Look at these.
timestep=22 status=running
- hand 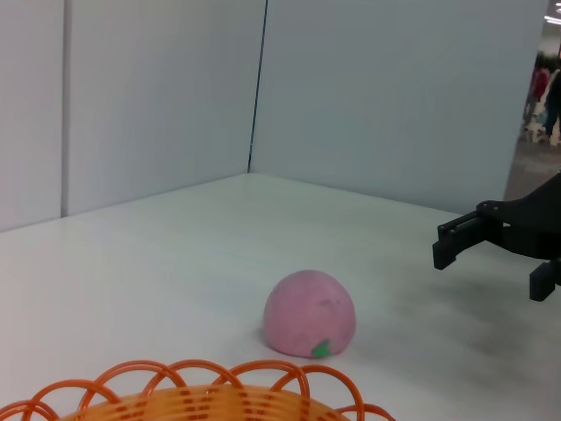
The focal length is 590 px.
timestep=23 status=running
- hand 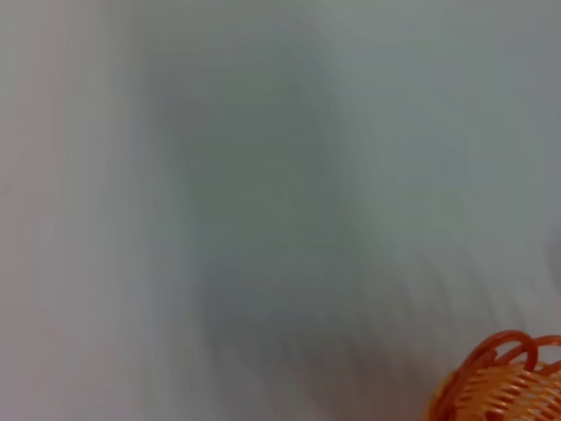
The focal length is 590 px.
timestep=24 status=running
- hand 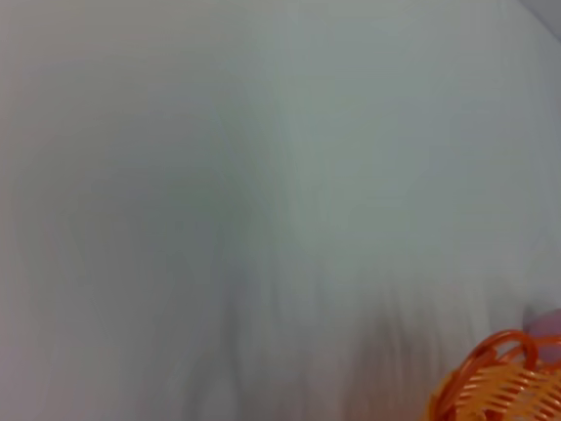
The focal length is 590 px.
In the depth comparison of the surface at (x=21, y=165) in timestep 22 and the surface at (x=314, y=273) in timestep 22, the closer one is the surface at (x=314, y=273) in timestep 22.
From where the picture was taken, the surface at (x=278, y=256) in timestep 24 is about 7.9 inches away.
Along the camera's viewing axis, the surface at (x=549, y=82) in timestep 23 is 14.9 inches out.
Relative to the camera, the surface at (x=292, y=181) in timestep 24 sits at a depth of 8.6 inches.
